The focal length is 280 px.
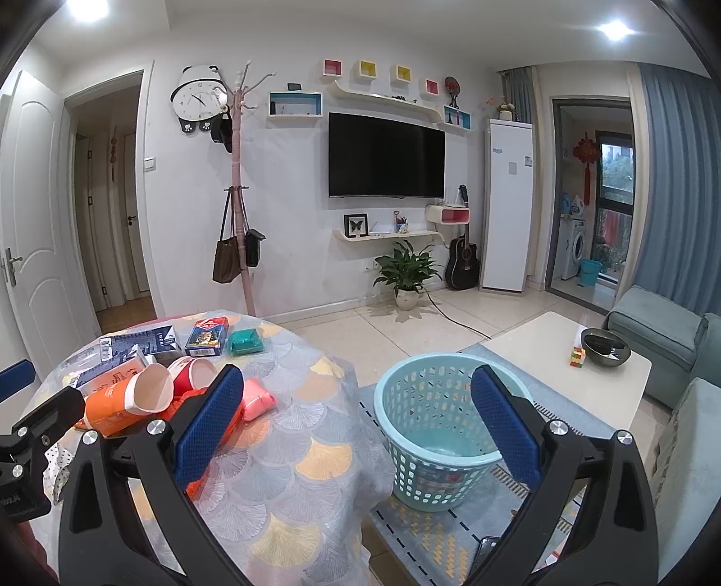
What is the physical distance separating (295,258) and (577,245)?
3.549 m

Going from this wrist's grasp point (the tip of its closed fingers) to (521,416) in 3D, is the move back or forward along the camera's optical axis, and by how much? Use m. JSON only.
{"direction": "back", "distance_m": 0.060}

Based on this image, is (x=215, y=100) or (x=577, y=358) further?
(x=215, y=100)

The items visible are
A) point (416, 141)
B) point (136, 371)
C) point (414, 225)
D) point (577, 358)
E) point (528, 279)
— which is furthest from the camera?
point (528, 279)

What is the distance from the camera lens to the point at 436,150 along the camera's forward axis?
2097mm

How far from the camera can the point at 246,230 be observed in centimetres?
154.3

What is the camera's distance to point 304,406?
29.0cm

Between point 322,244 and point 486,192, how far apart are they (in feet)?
5.699

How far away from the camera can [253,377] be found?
0.333 metres

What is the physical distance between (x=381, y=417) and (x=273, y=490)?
211 millimetres

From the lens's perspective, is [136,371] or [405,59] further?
[405,59]

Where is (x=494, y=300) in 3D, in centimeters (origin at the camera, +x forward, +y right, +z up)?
(237.8, 124.5, -6.9)

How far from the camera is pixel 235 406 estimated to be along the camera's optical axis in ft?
0.314

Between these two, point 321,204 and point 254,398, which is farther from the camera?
point 321,204

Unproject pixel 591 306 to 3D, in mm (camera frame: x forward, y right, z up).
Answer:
(2161, 2433, -144)

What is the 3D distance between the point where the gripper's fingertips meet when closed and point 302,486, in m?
0.156

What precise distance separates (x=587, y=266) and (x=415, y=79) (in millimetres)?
3119

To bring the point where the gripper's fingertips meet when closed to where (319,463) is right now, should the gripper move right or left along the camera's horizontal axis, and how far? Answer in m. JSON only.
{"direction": "left", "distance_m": 0.039}

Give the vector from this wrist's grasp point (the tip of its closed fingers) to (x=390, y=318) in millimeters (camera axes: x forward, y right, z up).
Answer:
(1963, 226, -152)

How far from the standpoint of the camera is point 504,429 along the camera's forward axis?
75 mm

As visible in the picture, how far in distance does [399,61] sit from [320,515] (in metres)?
2.653

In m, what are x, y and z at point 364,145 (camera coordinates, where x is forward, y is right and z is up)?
(1.818, 0.031, 1.073)

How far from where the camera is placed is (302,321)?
2053 millimetres

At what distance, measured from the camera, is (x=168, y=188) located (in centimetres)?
137.3

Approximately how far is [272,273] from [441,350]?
49.60 inches

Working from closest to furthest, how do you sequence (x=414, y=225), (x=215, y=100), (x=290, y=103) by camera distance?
1. (x=215, y=100)
2. (x=290, y=103)
3. (x=414, y=225)

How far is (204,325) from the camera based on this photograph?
41.1 centimetres
